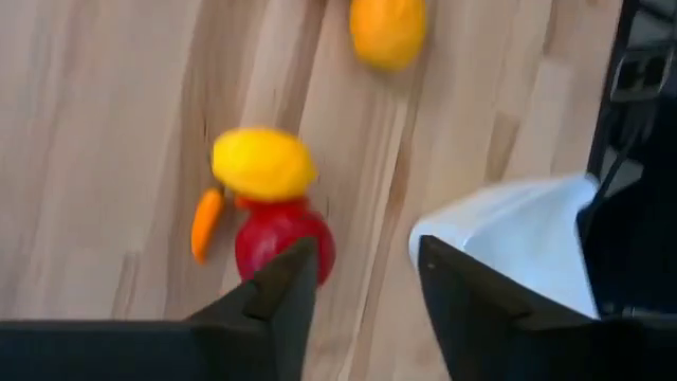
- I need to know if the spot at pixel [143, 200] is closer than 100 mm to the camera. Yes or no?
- no
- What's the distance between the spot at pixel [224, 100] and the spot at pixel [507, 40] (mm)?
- Somewhere around 264 mm.
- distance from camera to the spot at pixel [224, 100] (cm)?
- 24.8 cm, roughly.
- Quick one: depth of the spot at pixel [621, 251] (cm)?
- Roughly 38.0 cm from the viewpoint.
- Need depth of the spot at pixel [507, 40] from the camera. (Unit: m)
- The spot at pixel [507, 40] sits about 0.321 m away.
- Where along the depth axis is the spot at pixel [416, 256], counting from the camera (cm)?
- It's 29.8 cm away.
